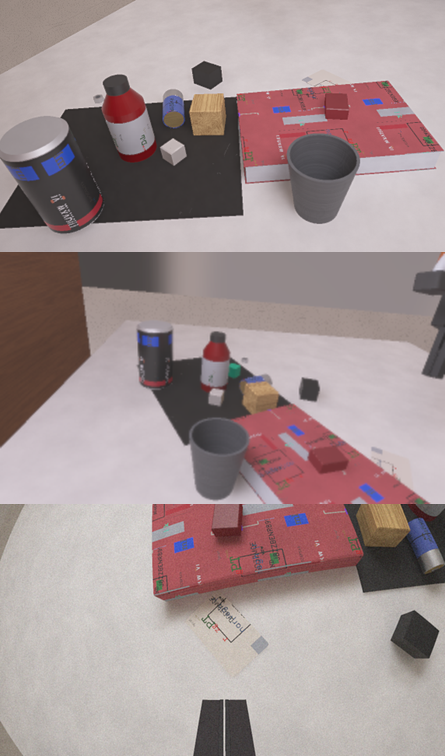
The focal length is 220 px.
Q1. What's the range from the camera to the book located at (250, 553)? Write numbers in words.
A1. Twenty-two centimetres.

Q2. What is the Euclidean distance between the cube located at (382, 524) and the book located at (250, 553)? Write numbers in words.
A2. Fifteen centimetres.

Q3. Which one is closer up, the cube located at (382, 524) or the spot at (60, 720)?
A3. The cube located at (382, 524).

Q4. What distance is the block located at (227, 520) from the camera at? Write numbers in words.
A4. Twenty-one centimetres.

Q5. Which is nearer to the camera, would you say: the spot at (112, 651) or the spot at (16, 674)?
A5. The spot at (112, 651).

Q6. how far the battery located at (424, 547) from the block located at (227, 520)
Write numbers in words.
A6. Twenty-three centimetres.

